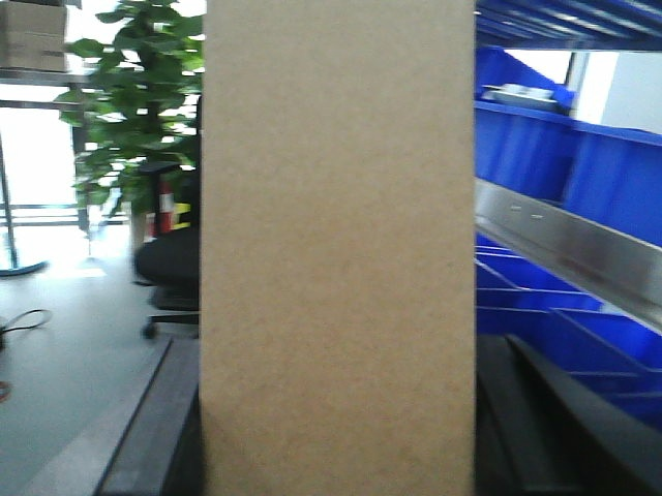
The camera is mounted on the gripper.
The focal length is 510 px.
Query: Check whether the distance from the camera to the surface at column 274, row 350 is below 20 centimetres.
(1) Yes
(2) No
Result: 1
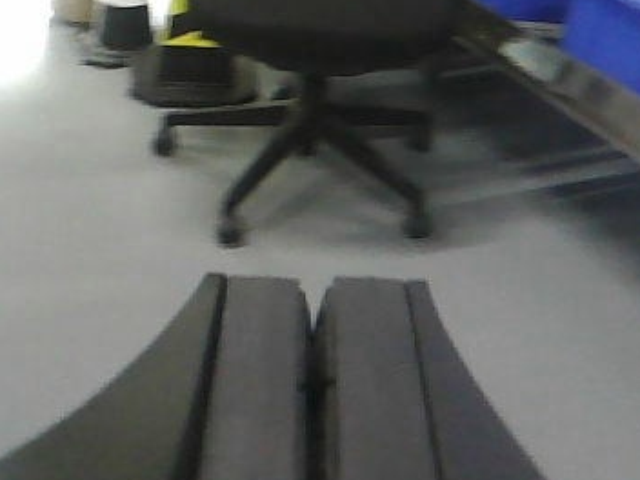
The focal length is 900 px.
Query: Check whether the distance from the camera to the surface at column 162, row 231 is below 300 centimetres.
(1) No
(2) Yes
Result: 2
